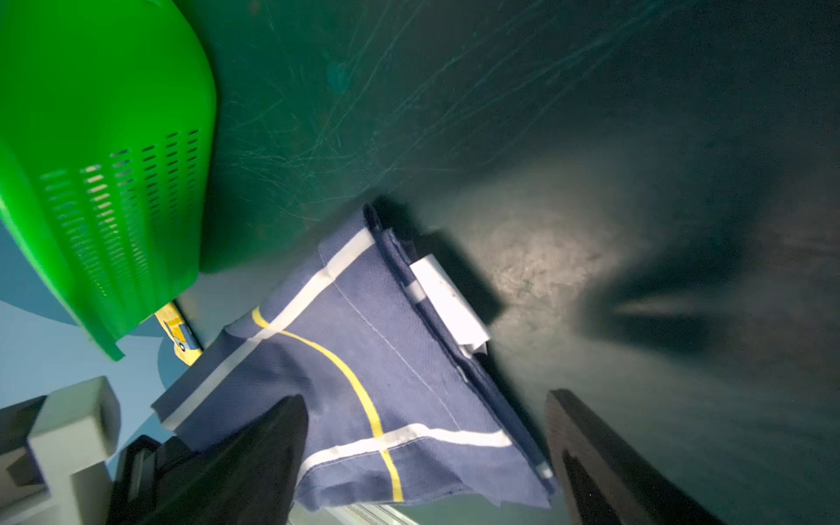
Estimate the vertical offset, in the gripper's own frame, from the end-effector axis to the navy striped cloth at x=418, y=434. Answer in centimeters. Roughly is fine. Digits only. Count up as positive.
-8
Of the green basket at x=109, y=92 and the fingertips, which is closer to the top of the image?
the green basket at x=109, y=92
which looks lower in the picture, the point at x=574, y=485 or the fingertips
the point at x=574, y=485
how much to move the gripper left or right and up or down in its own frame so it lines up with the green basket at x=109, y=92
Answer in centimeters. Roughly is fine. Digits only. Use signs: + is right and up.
(-13, 9)
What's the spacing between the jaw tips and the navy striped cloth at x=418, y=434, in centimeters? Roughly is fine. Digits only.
10
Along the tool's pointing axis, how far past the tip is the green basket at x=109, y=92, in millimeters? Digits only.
74
